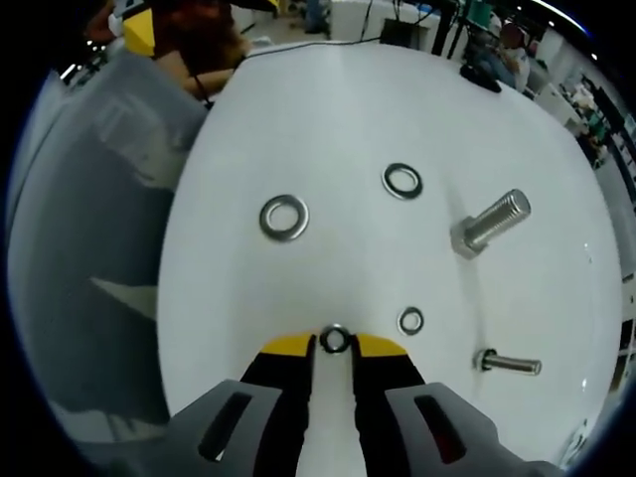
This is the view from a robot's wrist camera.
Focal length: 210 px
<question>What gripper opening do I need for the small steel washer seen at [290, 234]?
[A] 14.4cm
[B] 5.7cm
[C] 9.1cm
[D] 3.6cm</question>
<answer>D</answer>
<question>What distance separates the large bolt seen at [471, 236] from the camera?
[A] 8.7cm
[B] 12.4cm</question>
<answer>B</answer>
